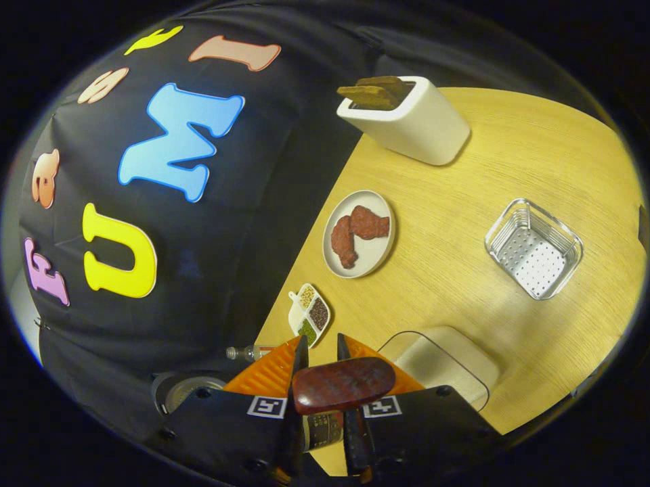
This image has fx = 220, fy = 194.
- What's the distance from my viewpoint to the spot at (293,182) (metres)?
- 0.611 m
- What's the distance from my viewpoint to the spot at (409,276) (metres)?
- 0.354 m
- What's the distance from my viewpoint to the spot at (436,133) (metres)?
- 0.254 m
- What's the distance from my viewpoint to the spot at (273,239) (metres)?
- 0.655 m
